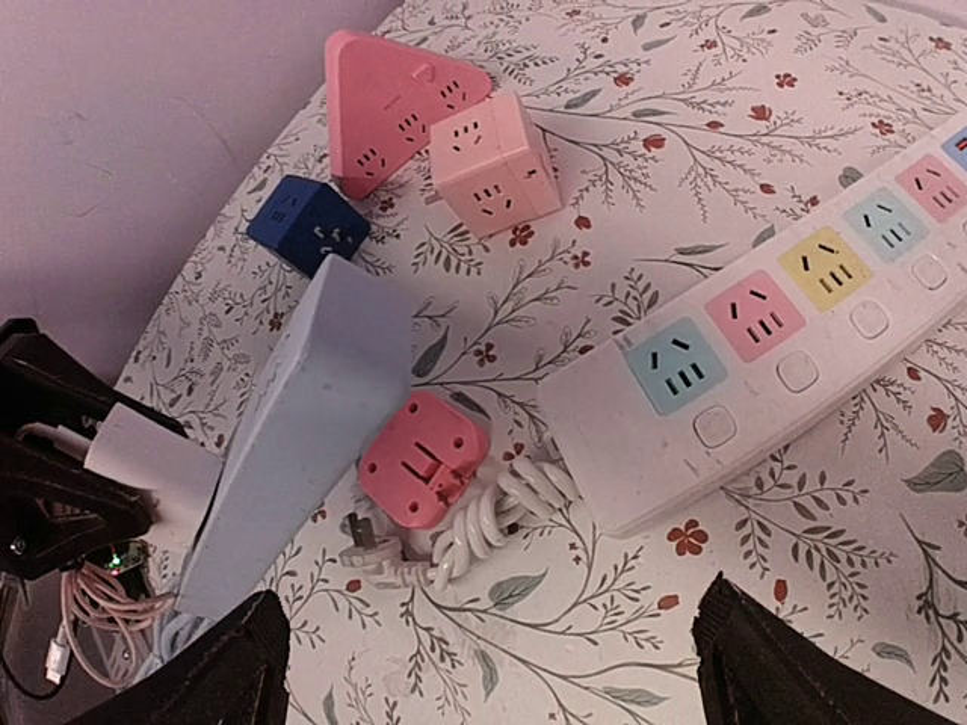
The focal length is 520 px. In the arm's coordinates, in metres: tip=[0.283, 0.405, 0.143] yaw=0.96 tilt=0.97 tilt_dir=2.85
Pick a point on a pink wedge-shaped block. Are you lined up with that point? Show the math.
Pink wedge-shaped block: pixel (390, 98)
Spot straight below the gripper: (622, 599)
Offset right in the picture ≈ -0.109 m
Offset up in the picture ≈ 0.330 m
Picture right, in the arm's axes = (cos(yaw), sin(yaw)) = (cos(0.96), sin(0.96)) = (0.574, 0.819)
Picture up, in the arm's axes = (-sin(yaw), cos(yaw)) = (-0.819, 0.574)
Move = offset right · picture right + offset up · picture up = -0.109 · (0.574, 0.819) + 0.330 · (-0.819, 0.574) = (-0.333, 0.100) m
Goal = tip + move = (0.283, 0.405) + (-0.333, 0.100) = (-0.050, 0.505) m
Distance to move = √((-0.333)² + 0.100²) = 0.348 m
Lined up (within 0.02 m)? 0.348 ≥ 0.02, so no
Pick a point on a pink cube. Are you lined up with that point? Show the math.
Pink cube: pixel (491, 166)
Spot straight below the gripper: (622, 599)
Offset right in the picture ≈ -0.032 m
Offset up in the picture ≈ 0.216 m
Picture right, in the arm's axes = (cos(yaw), sin(yaw)) = (cos(0.96), sin(0.96)) = (0.574, 0.819)
Picture up, in the arm's axes = (-sin(yaw), cos(yaw)) = (-0.819, 0.574)
Move = offset right · picture right + offset up · picture up = -0.032 · (0.574, 0.819) + 0.216 · (-0.819, 0.574) = (-0.195, 0.098) m
Goal = tip + move = (0.283, 0.405) + (-0.195, 0.098) = (0.088, 0.503) m
Distance to move = √((-0.195)² + 0.098²) = 0.218 m
Lined up (within 0.02 m)? 0.218 ≥ 0.02, so no
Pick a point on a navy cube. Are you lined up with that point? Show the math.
Navy cube: pixel (307, 224)
Spot straight below the gripper: (622, 599)
Offset right in the picture ≈ -0.173 m
Offset up in the picture ≈ 0.238 m
Picture right, in the arm's axes = (cos(yaw), sin(yaw)) = (cos(0.96), sin(0.96)) = (0.574, 0.819)
Picture up, in the arm's axes = (-sin(yaw), cos(yaw)) = (-0.819, 0.574)
Move = offset right · picture right + offset up · picture up = -0.173 · (0.574, 0.819) + 0.238 · (-0.819, 0.574) = (-0.294, -0.005) m
Goal = tip + move = (0.283, 0.405) + (-0.294, -0.005) = (-0.011, 0.400) m
Distance to move = √((-0.294)² + (-0.005)²) = 0.294 m
Lined up (within 0.02 m)? 0.294 ≥ 0.02, so no
